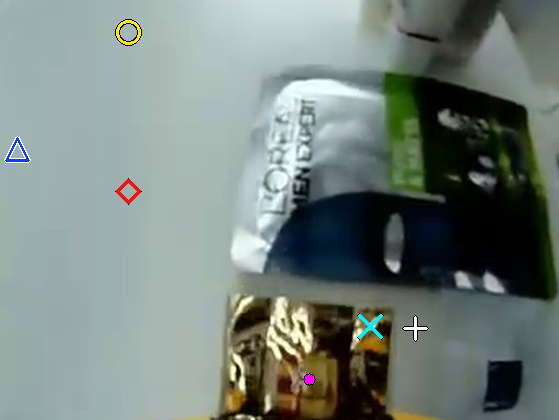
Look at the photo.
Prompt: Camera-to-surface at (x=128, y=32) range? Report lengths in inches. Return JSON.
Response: {"answer_in": 8.3}

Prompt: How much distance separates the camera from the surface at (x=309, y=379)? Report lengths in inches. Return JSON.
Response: {"answer_in": 4.6}

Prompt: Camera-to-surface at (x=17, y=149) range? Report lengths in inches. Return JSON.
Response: {"answer_in": 6.9}

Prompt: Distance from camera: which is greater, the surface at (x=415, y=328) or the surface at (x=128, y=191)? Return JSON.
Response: {"answer": "surface at (x=128, y=191)"}

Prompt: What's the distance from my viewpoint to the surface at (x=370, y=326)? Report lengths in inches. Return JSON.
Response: {"answer_in": 4.9}

